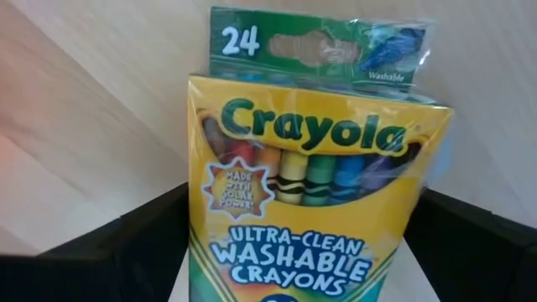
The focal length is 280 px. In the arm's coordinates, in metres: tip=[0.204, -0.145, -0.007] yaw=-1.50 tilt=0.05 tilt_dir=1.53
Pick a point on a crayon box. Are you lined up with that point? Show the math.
Crayon box: at (210, 251)
Going straight down, the gripper lands at: (294, 199)
Gap right in the image ≈ -0.027 m
Gap up in the image ≈ -0.004 m
Image right, in the arm's axes = (cos(yaw), sin(yaw)) = (cos(-1.50), sin(-1.50)) = (0.071, -0.997)
Image up, in the arm's axes = (-sin(yaw), cos(yaw)) = (0.997, 0.071)
Move = gap right × image right + gap up × image up = -0.027 × (0.071, -0.997) + (-0.004) × (0.997, 0.071) = (-0.006, 0.027) m
Goal = tip + move = (0.204, -0.145) + (-0.006, 0.027) = (0.198, -0.118) m
Length of the move = √((-0.006)² + 0.027²) = 0.028 m
Lined up (within 0.02 m)? 0.028 ≥ 0.02, so no
